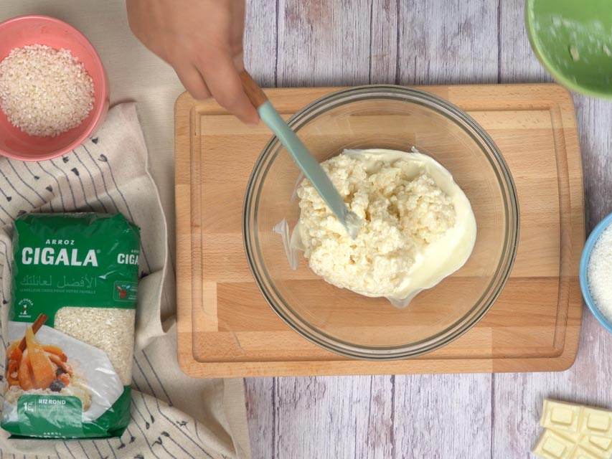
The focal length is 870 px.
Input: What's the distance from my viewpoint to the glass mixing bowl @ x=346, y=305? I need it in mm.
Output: 716 millimetres.
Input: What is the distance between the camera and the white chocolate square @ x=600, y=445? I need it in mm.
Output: 754 millimetres.
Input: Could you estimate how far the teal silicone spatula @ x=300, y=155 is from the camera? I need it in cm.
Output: 61.0 centimetres.
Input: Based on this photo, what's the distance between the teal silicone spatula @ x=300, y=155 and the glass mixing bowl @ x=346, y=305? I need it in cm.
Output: 15.9 centimetres.
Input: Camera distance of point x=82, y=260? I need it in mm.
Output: 725 millimetres.
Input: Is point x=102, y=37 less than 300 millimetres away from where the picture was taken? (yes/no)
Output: No.
